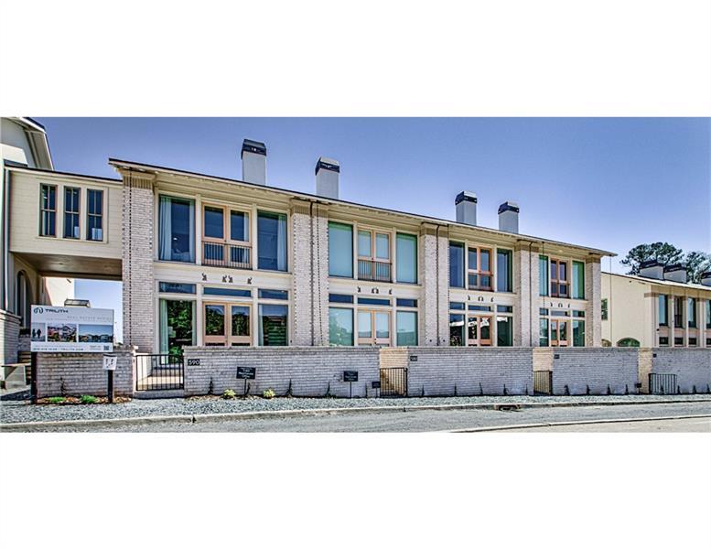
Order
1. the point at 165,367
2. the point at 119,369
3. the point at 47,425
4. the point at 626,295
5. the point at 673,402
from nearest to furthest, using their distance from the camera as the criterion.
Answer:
the point at 47,425 → the point at 119,369 → the point at 165,367 → the point at 673,402 → the point at 626,295

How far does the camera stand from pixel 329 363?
1203 centimetres

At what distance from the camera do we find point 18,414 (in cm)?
829

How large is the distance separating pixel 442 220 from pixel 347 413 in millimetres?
9794

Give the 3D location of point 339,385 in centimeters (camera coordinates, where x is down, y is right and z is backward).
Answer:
(319, -45, -1209)

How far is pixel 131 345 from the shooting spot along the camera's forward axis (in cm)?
1119

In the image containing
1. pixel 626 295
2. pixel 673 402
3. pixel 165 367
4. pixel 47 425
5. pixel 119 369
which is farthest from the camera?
pixel 626 295

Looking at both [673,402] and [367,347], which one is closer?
[367,347]

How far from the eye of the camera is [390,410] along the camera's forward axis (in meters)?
10.6

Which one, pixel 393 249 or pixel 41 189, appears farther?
pixel 393 249

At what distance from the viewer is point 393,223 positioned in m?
16.8

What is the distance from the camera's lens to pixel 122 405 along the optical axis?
9.27m

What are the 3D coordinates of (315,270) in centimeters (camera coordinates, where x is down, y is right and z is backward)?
(-15, -143, -1491)

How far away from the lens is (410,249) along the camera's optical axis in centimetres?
1744

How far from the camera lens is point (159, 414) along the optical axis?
8625mm

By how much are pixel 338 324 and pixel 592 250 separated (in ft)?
46.2

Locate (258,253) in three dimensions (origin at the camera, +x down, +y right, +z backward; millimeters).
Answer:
(-712, -3353, -14555)

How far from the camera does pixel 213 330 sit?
1355cm

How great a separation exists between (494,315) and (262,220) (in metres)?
11.1

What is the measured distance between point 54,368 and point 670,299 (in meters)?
33.3

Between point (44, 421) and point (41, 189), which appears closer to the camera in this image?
point (44, 421)

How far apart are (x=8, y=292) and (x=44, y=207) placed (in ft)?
8.98

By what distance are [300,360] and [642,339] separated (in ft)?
82.0
